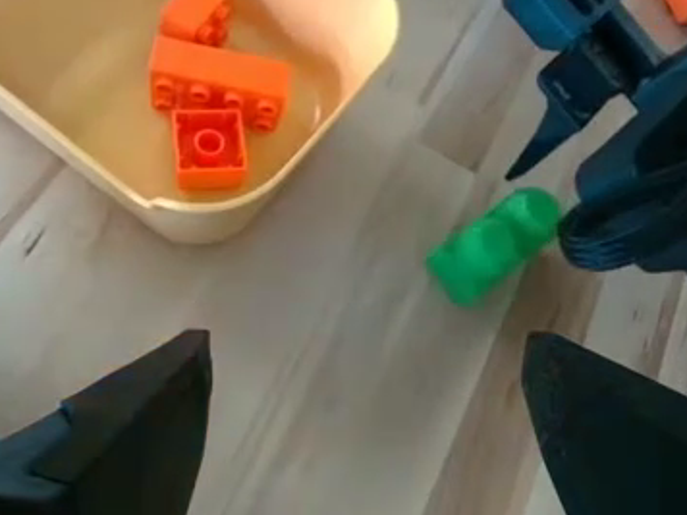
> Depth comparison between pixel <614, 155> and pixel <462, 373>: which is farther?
Pixel <462, 373> is further.
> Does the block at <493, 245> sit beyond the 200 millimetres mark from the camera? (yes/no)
Yes
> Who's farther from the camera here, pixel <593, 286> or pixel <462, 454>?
That's pixel <593, 286>.
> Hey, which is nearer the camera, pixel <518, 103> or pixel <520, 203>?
Going with pixel <520, 203>.
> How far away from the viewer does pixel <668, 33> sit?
The depth is 424 millimetres.
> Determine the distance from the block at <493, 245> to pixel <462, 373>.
It's about 63 millimetres.
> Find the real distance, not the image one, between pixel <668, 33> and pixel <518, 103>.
Approximately 140 millimetres.
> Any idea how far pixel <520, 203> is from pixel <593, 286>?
Somewhere around 73 millimetres.
